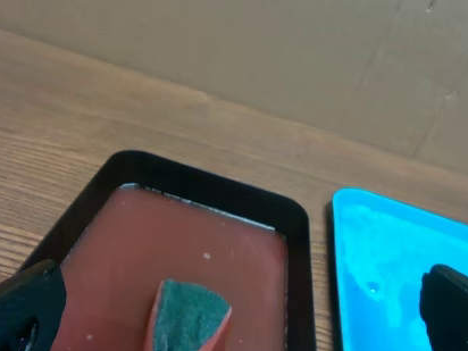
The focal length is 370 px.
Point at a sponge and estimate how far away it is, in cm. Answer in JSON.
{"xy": [191, 310], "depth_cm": 23.8}
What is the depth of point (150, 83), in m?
0.58
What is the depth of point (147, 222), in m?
0.32
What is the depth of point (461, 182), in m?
0.63
